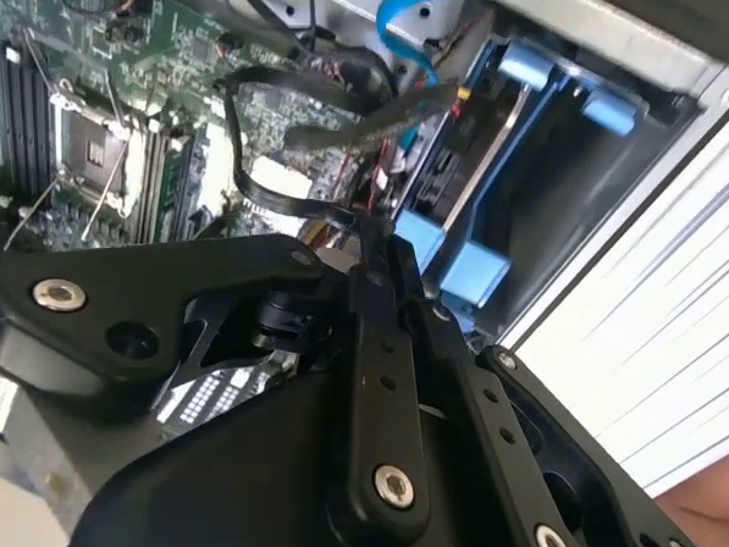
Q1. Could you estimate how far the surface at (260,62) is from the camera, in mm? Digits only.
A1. 322

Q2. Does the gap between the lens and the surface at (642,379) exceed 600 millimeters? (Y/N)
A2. N.

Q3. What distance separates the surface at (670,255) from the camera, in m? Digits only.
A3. 0.332

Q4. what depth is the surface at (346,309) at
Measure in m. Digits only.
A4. 0.105

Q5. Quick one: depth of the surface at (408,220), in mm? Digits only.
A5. 202

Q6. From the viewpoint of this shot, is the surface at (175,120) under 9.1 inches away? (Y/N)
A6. N.

